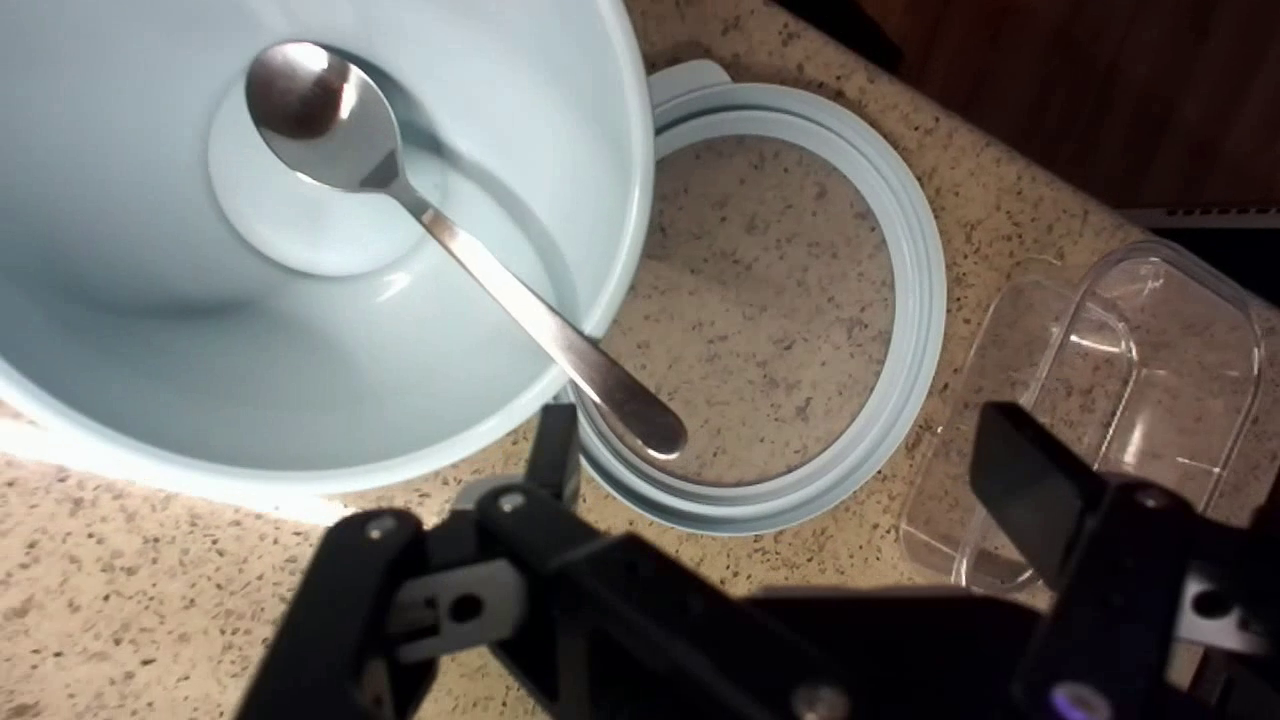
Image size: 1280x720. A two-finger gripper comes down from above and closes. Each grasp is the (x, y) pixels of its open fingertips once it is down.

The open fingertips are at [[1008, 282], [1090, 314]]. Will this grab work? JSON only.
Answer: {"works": true}

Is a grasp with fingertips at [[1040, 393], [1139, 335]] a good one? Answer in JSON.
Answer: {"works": false, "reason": "misses"}

